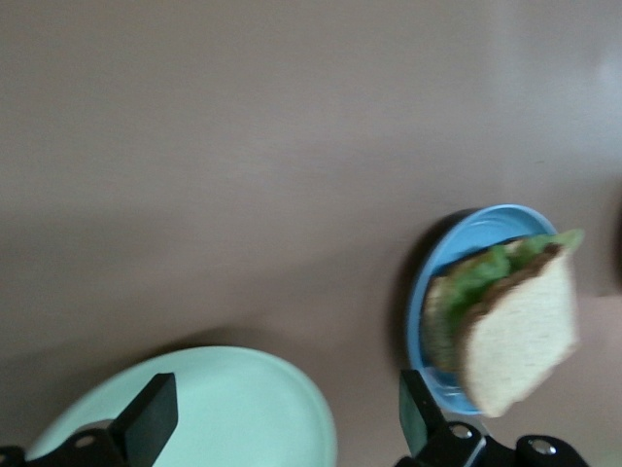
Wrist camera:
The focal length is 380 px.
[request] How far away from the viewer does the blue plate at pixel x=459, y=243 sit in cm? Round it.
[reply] 35 cm
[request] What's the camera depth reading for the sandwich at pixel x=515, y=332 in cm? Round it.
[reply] 32 cm
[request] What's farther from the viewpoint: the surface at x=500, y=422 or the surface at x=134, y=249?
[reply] the surface at x=500, y=422
